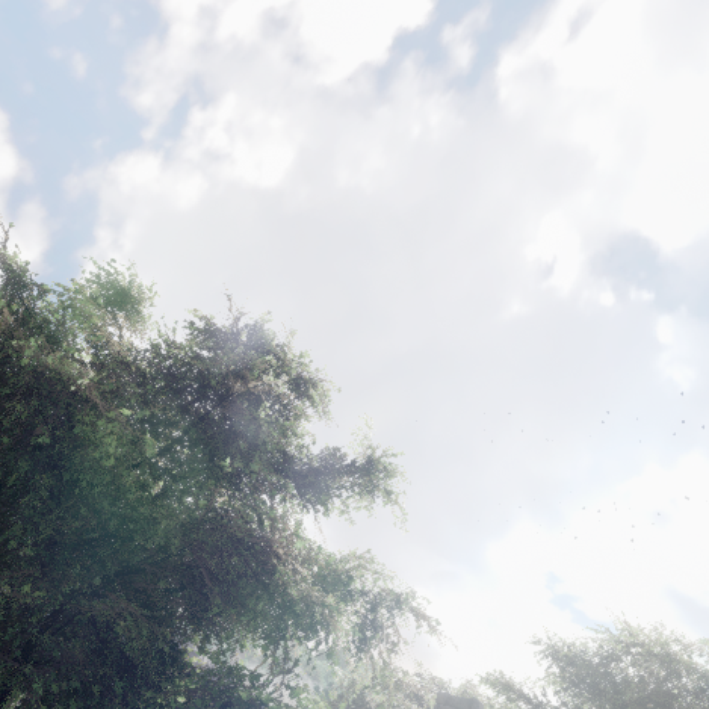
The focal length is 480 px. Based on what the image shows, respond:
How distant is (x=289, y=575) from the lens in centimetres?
423

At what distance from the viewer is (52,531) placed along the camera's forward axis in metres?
3.96

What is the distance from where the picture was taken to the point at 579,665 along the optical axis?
7.57 meters

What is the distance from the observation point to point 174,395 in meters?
5.67

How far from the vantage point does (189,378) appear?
574 centimetres

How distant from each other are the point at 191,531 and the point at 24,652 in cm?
187

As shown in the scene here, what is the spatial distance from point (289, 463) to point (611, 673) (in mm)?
6223

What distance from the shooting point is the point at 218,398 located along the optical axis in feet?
19.3

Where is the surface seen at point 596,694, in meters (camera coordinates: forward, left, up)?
(7.46, -3.69, -5.27)

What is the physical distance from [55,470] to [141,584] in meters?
1.36

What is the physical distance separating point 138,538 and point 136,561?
32 cm

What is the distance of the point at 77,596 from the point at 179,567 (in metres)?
0.95

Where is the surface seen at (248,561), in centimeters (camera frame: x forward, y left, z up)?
(422, 97, -189)

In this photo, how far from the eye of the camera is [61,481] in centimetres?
450

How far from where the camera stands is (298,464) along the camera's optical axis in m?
6.90

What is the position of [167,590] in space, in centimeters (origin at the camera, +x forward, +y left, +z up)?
(407, 167, -210)

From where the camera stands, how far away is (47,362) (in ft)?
11.9
